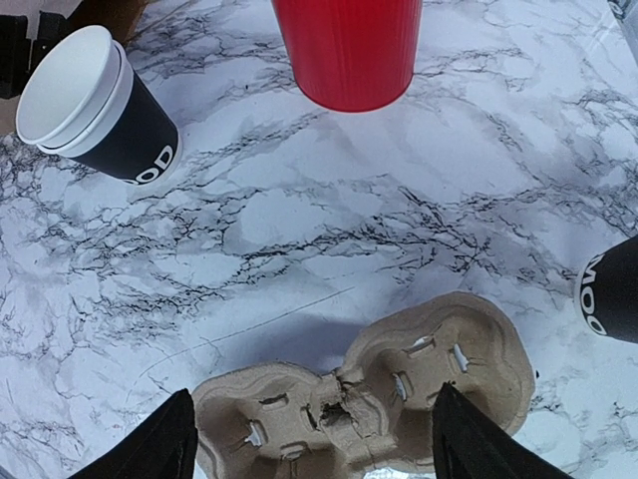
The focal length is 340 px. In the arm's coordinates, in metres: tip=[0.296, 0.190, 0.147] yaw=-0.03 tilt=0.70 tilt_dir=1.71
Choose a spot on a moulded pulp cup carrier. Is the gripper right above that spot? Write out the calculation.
Moulded pulp cup carrier: at (364, 394)
Going straight down, the gripper lands at: (336, 365)
Gap right in the picture ≈ 0.017 m
Gap up in the picture ≈ -0.018 m
Picture right, in the arm's axes = (cos(yaw), sin(yaw)) = (cos(-0.03), sin(-0.03)) = (1.000, -0.030)
Picture up, in the arm's axes = (-sin(yaw), cos(yaw)) = (0.030, 1.000)
Move = gap right × picture right + gap up × picture up = 0.017 × (1.000, -0.030) + (-0.018) × (0.030, 1.000) = (0.016, -0.019) m
New position = tip + move = (0.296, 0.190) + (0.016, -0.019) = (0.312, 0.171) m
Distance to move = √(0.016² + (-0.019)²) = 0.025 m
Lined up (within 0.02 m)? 0.025 ≥ 0.02, so no
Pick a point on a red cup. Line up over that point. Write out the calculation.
Red cup: at (349, 50)
Going straight down, the gripper lands at: (336, 365)
Gap right in the picture ≈ 0.016 m
Gap up in the picture ≈ 0.187 m
Picture right, in the arm's axes = (cos(yaw), sin(yaw)) = (cos(-0.03), sin(-0.03)) = (1.000, -0.030)
Picture up, in the arm's axes = (-sin(yaw), cos(yaw)) = (0.030, 1.000)
Move = gap right × picture right + gap up × picture up = 0.016 × (1.000, -0.030) + 0.187 × (0.030, 1.000) = (0.022, 0.187) m
New position = tip + move = (0.296, 0.190) + (0.022, 0.187) = (0.318, 0.377) m
Distance to move = √(0.022² + 0.187²) = 0.188 m
Lined up before moving (within 0.02 m)? 0.188 ≥ 0.02, so no
